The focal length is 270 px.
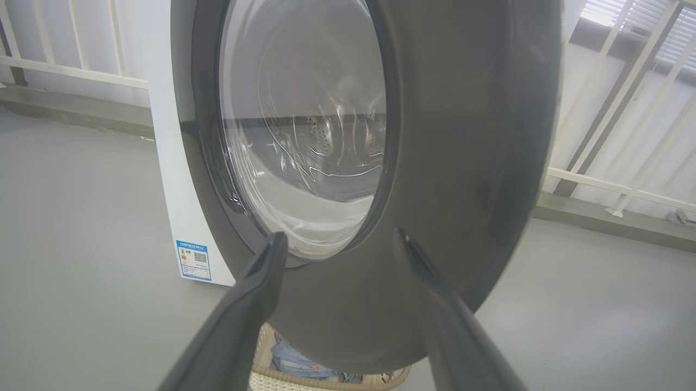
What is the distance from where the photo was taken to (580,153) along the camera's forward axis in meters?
1.363

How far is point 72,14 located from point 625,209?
118.22 inches

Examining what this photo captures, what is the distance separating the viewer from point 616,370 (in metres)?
0.658

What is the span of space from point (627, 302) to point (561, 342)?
0.473m

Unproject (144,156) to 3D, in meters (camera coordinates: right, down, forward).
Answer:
(-0.898, -0.236, 1.150)

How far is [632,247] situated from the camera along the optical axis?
1.310 m

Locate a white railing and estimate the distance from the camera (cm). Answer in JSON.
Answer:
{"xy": [615, 107], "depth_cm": 126.0}

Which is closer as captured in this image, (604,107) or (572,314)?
(572,314)

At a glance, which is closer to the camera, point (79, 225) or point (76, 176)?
point (79, 225)

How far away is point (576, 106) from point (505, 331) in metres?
1.249

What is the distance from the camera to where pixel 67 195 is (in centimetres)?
82.5

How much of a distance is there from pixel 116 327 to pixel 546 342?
3.363ft

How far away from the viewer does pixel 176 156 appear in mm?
462

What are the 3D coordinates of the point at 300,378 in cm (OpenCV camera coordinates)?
(-6.9, 24.4, 38.2)

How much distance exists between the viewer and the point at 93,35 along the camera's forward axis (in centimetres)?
115.7

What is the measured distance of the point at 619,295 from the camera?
3.091 ft

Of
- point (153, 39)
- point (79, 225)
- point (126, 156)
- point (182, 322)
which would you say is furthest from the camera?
point (126, 156)

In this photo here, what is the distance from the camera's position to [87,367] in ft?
1.476
